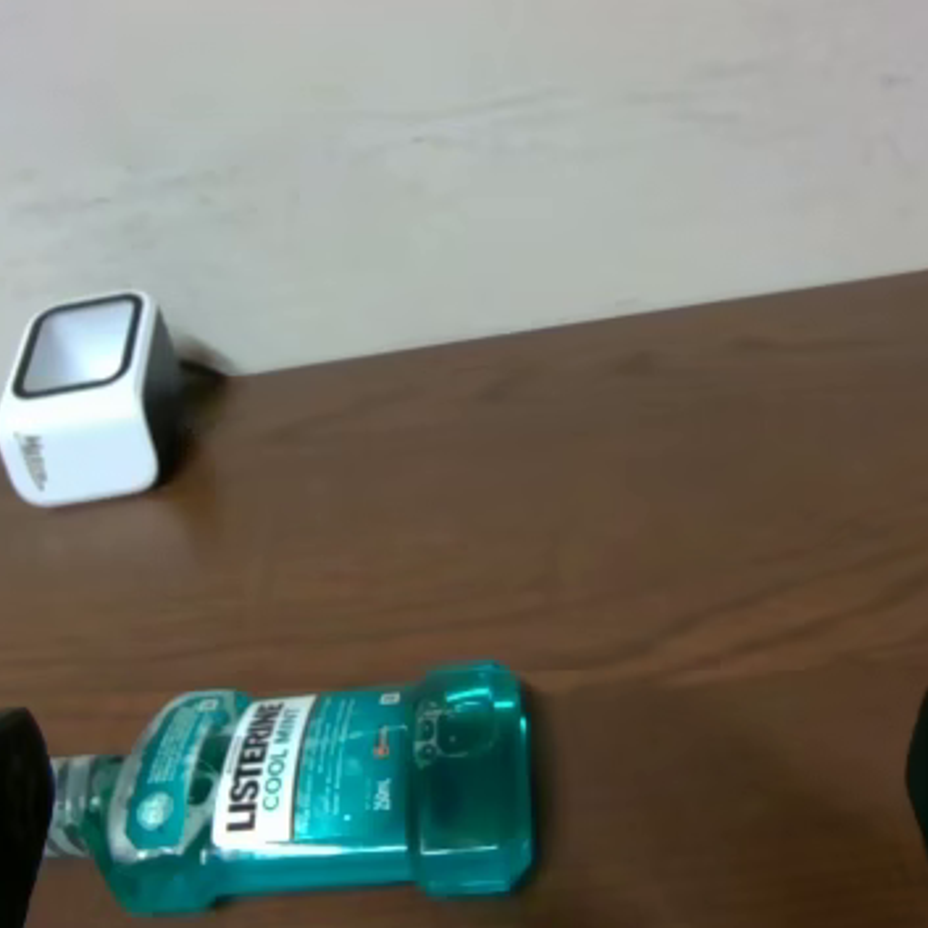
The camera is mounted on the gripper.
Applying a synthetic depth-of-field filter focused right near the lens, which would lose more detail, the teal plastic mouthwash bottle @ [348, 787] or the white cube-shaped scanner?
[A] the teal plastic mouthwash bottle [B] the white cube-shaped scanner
[B] the white cube-shaped scanner
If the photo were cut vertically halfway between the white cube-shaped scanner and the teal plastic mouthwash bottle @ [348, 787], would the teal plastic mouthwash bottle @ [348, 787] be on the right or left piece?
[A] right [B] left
[A] right
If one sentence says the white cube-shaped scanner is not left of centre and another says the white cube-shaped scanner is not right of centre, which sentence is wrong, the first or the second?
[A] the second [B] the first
[B] the first
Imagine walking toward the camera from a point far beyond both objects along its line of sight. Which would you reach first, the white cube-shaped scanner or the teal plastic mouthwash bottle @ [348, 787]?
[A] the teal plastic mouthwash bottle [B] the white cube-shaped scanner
[B] the white cube-shaped scanner
